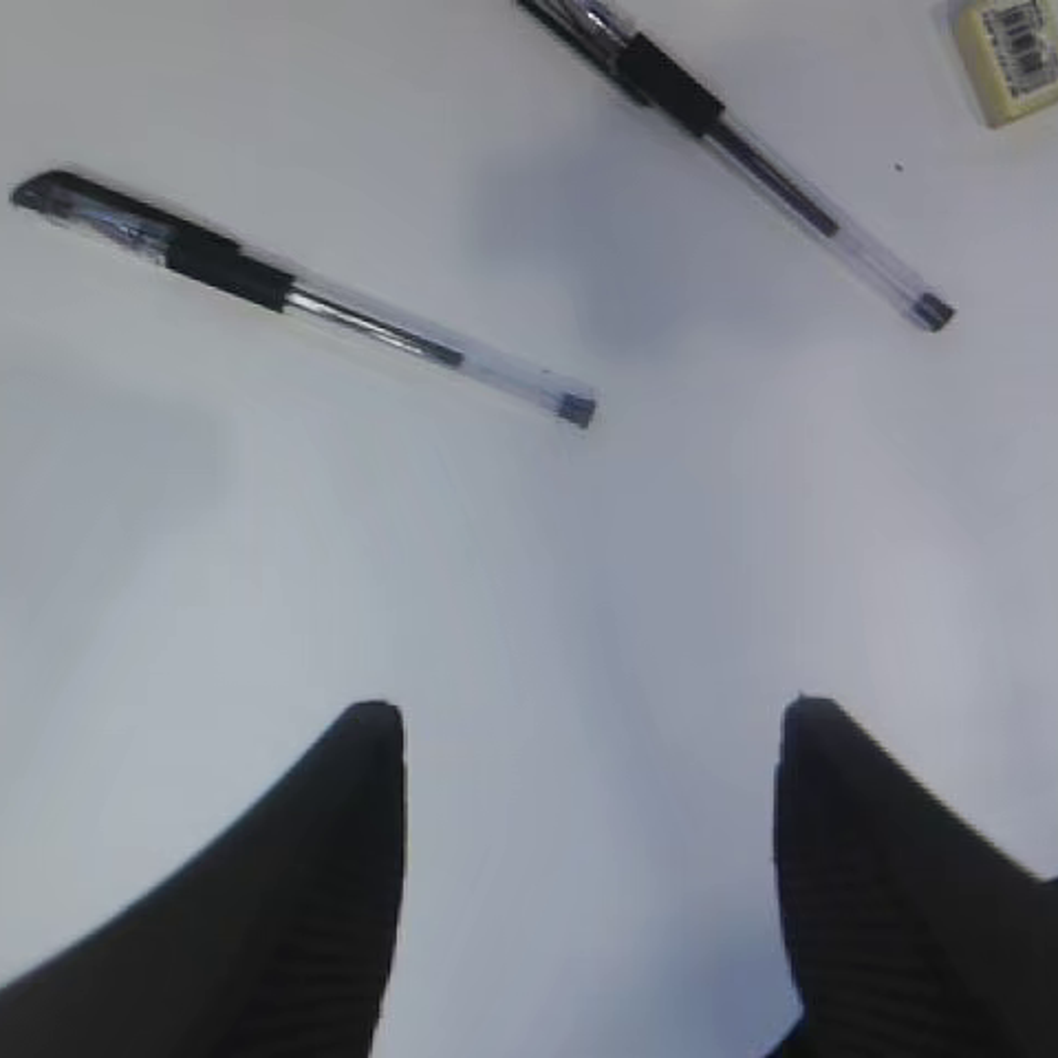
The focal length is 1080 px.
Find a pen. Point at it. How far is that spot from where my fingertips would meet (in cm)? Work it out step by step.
Where the fingertips would meet: pixel (592, 778), depth ≈ 12.0 cm
Pen: pixel (177, 243), depth ≈ 26.7 cm
Ahead = object depth - fingertip depth = 26.7 - 12.0 = 14.7 cm
Right of the fingertips ≈ -9.9 cm
Down from the fingertips ≈ -9.3 cm
Straight-line distance = √(ahead² + right² + down²) = √(14.7² + (-9.9)² + (-9.3)²) = 20.0 cm
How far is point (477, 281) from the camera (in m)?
0.281
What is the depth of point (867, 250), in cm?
29.4
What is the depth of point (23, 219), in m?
0.267
